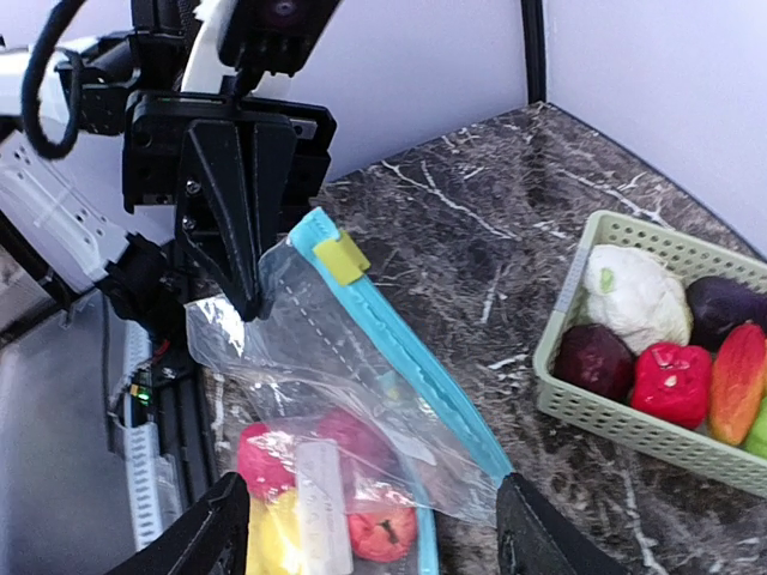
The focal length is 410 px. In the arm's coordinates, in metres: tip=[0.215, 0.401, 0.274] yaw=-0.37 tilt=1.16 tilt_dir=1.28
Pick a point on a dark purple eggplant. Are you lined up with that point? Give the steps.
Dark purple eggplant: pixel (723, 304)
Where the gripper would land if it went straight down: (433, 551)
Offset right in the picture ≈ 0.296 m
Offset up in the picture ≈ 0.151 m
Picture right, in the arm's axes = (cos(yaw), sin(yaw)) = (cos(-0.37), sin(-0.37)) = (0.932, -0.362)
Picture up, in the arm's axes = (-sin(yaw), cos(yaw)) = (0.362, 0.932)
Move = offset right × picture right + offset up × picture up = 0.296 × (0.932, -0.362) + 0.151 × (0.362, 0.932) = (0.331, 0.034) m
New position = tip + move = (0.215, 0.401) + (0.331, 0.034) = (0.546, 0.435) m
Distance to move = √(0.331² + 0.034²) = 0.333 m
Lined up (within 0.02 m)? 0.333 ≥ 0.02, so no
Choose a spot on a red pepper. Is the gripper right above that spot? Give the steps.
Red pepper: pixel (672, 388)
Where the gripper would land if it went straight down: (433, 551)
Offset right in the picture ≈ 0.197 m
Offset up in the picture ≈ 0.082 m
Picture right, in the arm's axes = (cos(yaw), sin(yaw)) = (cos(-0.37), sin(-0.37)) = (0.932, -0.362)
Picture up, in the arm's axes = (-sin(yaw), cos(yaw)) = (0.362, 0.932)
Move = offset right × picture right + offset up × picture up = 0.197 × (0.932, -0.362) + 0.082 × (0.362, 0.932) = (0.213, 0.005) m
New position = tip + move = (0.215, 0.401) + (0.213, 0.005) = (0.428, 0.406) m
Distance to move = √(0.213² + 0.005²) = 0.213 m
Lined up (within 0.02 m)? 0.213 ≥ 0.02, so no
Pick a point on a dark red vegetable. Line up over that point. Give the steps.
Dark red vegetable: pixel (595, 359)
Where the gripper would land if it went straight down: (433, 551)
Offset right in the picture ≈ 0.144 m
Offset up in the picture ≈ 0.126 m
Picture right, in the arm's axes = (cos(yaw), sin(yaw)) = (cos(-0.37), sin(-0.37)) = (0.932, -0.362)
Picture up, in the arm's axes = (-sin(yaw), cos(yaw)) = (0.362, 0.932)
Move = offset right × picture right + offset up × picture up = 0.144 × (0.932, -0.362) + 0.126 × (0.362, 0.932) = (0.180, 0.065) m
New position = tip + move = (0.215, 0.401) + (0.180, 0.065) = (0.395, 0.466) m
Distance to move = √(0.180² + 0.065²) = 0.191 m
Lined up to begin with (within 0.02 m)? 0.191 ≥ 0.02, so no
